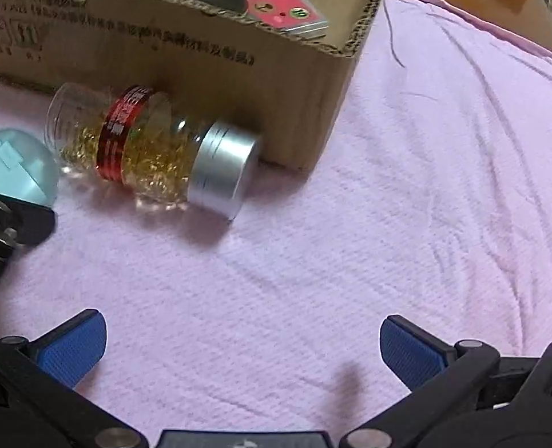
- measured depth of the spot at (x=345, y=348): 173 millimetres
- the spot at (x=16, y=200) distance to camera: 152 millimetres
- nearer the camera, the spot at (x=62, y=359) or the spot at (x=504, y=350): The spot at (x=62, y=359)
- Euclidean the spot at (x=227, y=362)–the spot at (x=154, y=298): 40 millimetres
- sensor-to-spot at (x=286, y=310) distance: 178 millimetres
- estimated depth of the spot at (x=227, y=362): 163 millimetres
